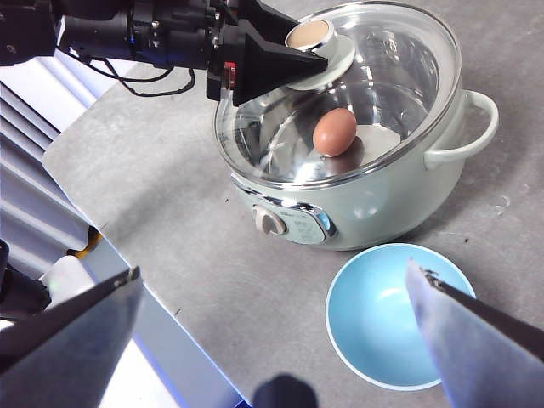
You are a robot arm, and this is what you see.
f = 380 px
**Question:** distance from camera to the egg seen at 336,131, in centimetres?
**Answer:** ~40.3 cm.

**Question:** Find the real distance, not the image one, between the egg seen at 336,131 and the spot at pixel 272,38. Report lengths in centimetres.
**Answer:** ~11.2 cm.

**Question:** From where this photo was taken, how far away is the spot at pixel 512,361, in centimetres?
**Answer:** ~8.3 cm.

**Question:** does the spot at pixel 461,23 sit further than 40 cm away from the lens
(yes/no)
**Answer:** Yes.

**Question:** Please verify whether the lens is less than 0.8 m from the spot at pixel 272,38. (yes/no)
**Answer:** Yes.

